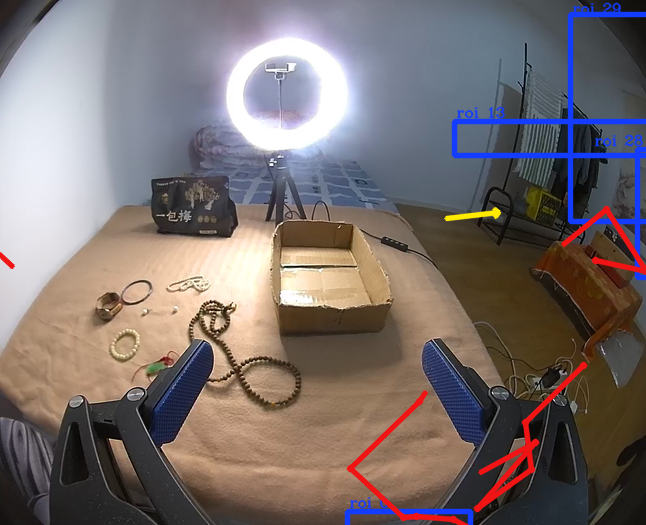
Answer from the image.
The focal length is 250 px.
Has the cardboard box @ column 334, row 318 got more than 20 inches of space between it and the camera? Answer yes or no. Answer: No
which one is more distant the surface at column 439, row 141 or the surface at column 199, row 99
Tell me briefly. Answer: It's the surface at column 439, row 141.
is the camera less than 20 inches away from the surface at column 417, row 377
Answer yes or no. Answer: Yes
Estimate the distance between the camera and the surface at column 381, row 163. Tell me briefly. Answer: That's 67.6 inches.
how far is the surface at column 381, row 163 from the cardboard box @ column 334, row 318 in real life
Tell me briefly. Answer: Roughly 66.7 inches.
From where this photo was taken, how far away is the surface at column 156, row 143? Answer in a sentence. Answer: The camera is 31.8 inches from the surface at column 156, row 143.
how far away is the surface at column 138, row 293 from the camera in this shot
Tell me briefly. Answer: Approximately 15.1 inches.
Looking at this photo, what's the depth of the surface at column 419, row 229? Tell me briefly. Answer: 60.7 inches, roughly.
